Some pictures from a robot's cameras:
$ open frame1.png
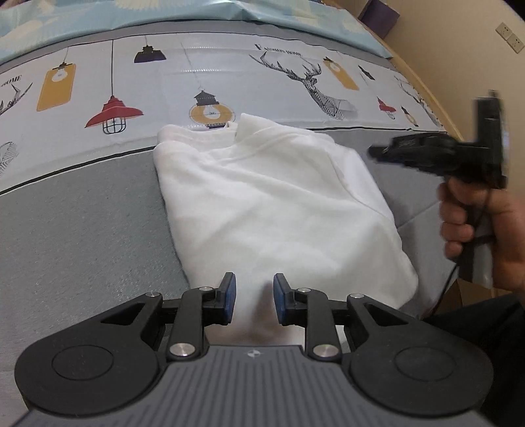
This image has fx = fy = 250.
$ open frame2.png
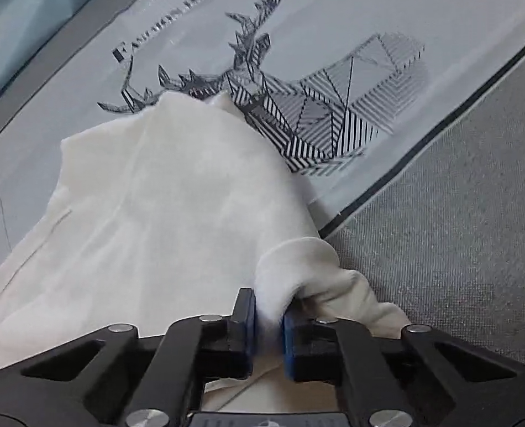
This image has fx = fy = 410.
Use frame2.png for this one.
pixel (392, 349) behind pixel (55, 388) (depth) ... 1.0 inches
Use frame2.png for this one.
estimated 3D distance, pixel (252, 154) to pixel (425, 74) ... 5.1 inches
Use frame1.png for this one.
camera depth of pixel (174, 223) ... 8.0 inches
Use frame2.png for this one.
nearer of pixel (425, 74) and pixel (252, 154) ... pixel (252, 154)
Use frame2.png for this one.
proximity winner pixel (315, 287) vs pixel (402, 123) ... pixel (315, 287)
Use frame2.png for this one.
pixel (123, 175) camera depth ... 10.3 inches
